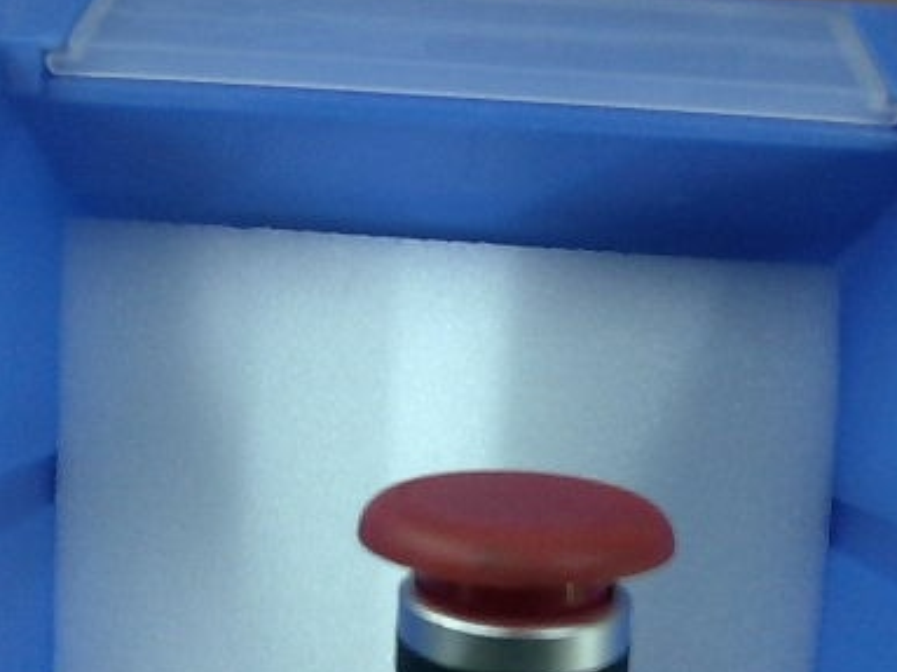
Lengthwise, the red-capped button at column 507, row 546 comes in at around 40 mm.
